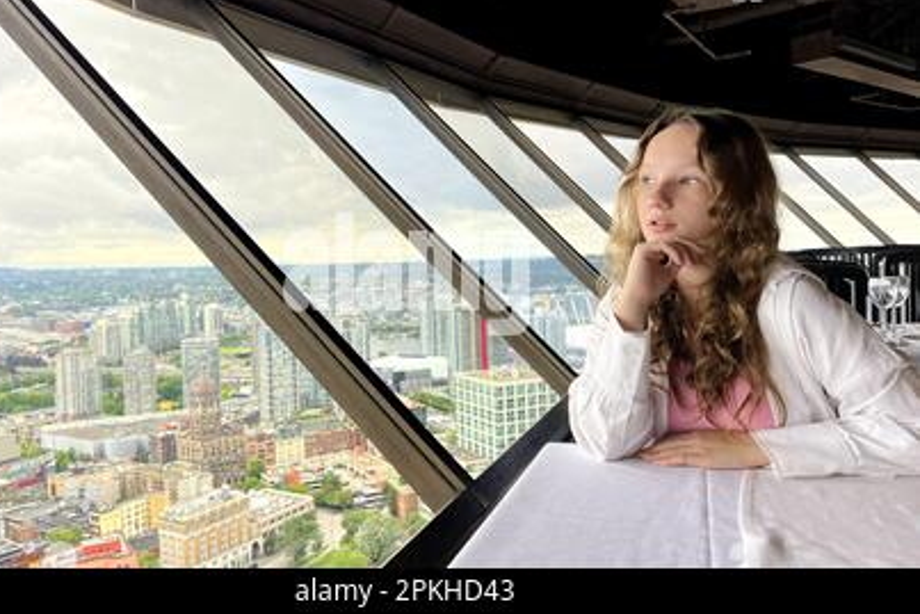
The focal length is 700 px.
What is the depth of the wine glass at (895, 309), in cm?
245.3
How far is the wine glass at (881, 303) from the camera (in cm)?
243.8
